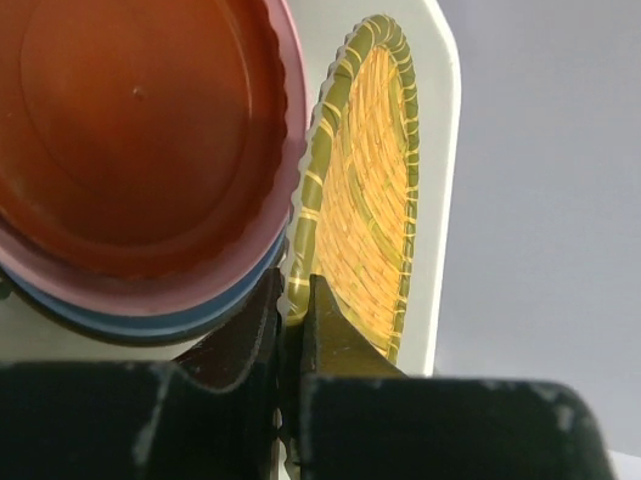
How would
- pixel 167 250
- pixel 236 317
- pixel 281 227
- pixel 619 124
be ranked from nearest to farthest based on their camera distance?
pixel 236 317 → pixel 167 250 → pixel 281 227 → pixel 619 124

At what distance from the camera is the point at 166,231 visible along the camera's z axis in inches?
9.23

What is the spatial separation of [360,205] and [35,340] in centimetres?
18.3

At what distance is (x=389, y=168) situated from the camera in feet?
0.741

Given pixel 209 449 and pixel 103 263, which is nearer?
pixel 209 449

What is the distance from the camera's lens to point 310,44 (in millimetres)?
347

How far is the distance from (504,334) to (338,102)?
0.693 meters

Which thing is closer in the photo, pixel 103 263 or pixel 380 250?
pixel 103 263

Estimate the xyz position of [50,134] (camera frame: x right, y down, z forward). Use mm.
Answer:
(-111, -44, 193)

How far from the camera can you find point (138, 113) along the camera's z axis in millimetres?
221

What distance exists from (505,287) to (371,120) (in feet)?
1.625

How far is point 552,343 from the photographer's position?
69.2 cm

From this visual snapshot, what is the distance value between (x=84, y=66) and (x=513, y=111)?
0.327 metres

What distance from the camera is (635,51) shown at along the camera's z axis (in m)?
0.317

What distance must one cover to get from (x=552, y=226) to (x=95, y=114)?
44.4cm

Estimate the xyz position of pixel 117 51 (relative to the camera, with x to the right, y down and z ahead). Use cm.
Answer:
(-9.1, -8.5, 21.0)

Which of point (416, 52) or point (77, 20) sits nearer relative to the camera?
point (77, 20)

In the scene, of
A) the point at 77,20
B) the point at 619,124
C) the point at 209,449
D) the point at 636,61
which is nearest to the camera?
the point at 209,449

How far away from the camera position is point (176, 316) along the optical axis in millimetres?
249

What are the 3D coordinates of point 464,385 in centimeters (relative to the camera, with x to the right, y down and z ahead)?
(1.0, 1.0, 3.3)

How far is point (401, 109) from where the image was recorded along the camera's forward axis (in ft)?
0.718

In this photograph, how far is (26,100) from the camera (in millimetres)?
184

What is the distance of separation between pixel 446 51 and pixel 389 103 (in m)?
0.160
